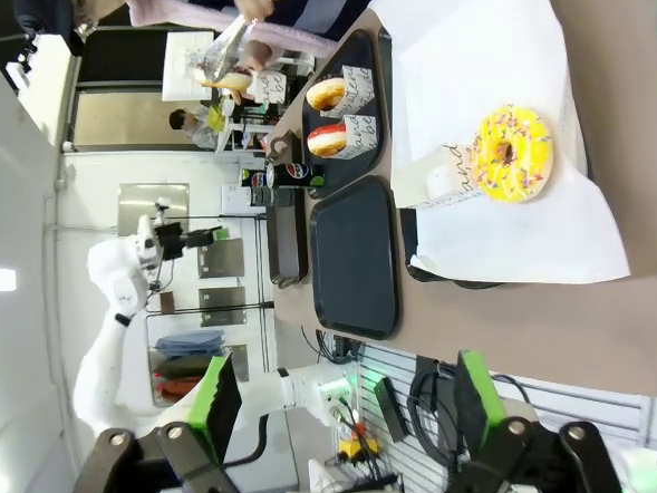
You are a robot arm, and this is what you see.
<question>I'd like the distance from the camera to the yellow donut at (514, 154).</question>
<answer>Around 13.0 in.</answer>
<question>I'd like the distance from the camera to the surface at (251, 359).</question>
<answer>Around 162.7 in.</answer>
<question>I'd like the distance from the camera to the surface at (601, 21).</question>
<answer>Around 10.1 in.</answer>
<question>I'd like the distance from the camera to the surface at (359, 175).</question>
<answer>Around 27.5 in.</answer>
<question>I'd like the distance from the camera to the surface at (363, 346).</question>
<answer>Around 40.6 in.</answer>
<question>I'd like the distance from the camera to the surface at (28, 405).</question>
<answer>Around 91.7 in.</answer>
